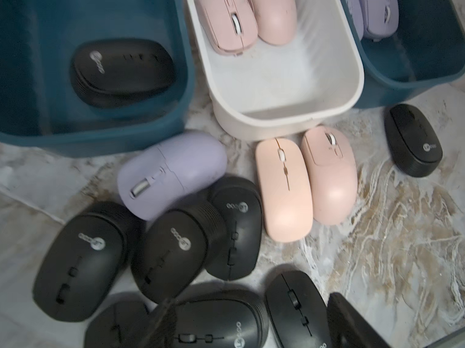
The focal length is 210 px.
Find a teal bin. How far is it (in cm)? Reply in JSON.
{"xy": [20, 40], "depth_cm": 19.8}
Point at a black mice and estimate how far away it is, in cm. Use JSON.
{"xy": [234, 194], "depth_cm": 19.9}
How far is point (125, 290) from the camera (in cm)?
19.4
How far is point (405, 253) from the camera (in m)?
0.26
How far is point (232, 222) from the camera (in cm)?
19.5
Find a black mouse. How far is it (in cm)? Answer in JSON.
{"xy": [85, 259], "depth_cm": 16.6}
